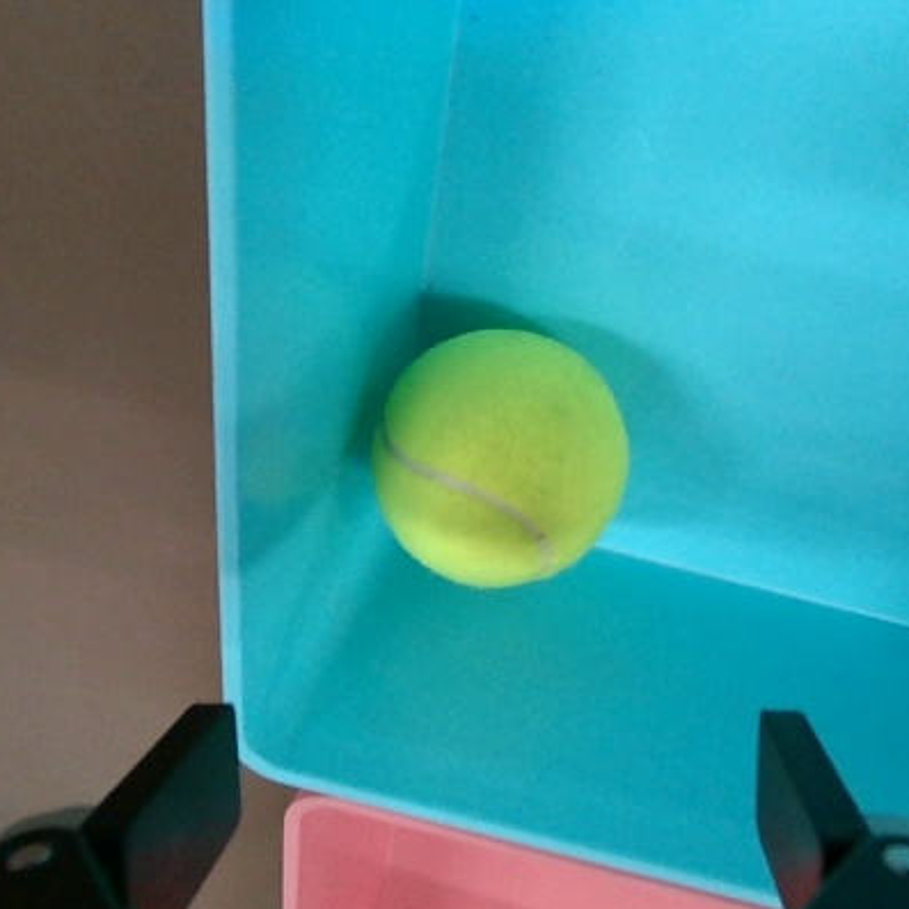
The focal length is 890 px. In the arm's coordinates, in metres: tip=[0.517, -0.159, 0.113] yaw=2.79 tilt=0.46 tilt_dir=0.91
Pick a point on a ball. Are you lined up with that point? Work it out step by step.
Ball: pixel (500, 454)
Going straight down, the gripper lands at: (551, 533)
Gap right in the picture: about -0.012 m
Gap up in the picture: about 0.019 m
Picture right, in the arm's axes = (cos(yaw), sin(yaw)) = (cos(2.79), sin(2.79)) = (-0.939, 0.344)
Picture up, in the arm's axes = (-sin(yaw), cos(yaw)) = (-0.344, -0.939)
Move = gap right * picture right + gap up * picture up = -0.012 * (-0.939, 0.344) + 0.019 * (-0.344, -0.939) = (0.005, -0.022) m
Goal = tip + move = (0.517, -0.159) + (0.005, -0.022) = (0.522, -0.181) m
Distance to move = sqrt(0.005^2 + (-0.022)^2) = 0.023 m
Lined up (within 0.02 m)? 0.023 >= 0.02, so no
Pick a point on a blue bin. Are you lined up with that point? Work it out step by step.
Blue bin: pixel (887, 161)
Going straight down, the gripper lands at: (551, 533)
Gap right in the picture: about 0.074 m
Gap up in the picture: about 0.075 m
Picture right, in the arm's axes = (cos(yaw), sin(yaw)) = (cos(2.79), sin(2.79)) = (-0.939, 0.344)
Picture up, in the arm's axes = (-sin(yaw), cos(yaw)) = (-0.344, -0.939)
Move = gap right * picture right + gap up * picture up = 0.074 * (-0.939, 0.344) + 0.075 * (-0.344, -0.939) = (-0.095, -0.045) m
Goal = tip + move = (0.517, -0.159) + (-0.095, -0.045) = (0.422, -0.204) m
Distance to move = sqrt((-0.095)^2 + (-0.045)^2) = 0.105 m
Lined up (within 0.02 m)? 0.105 >= 0.02, so no
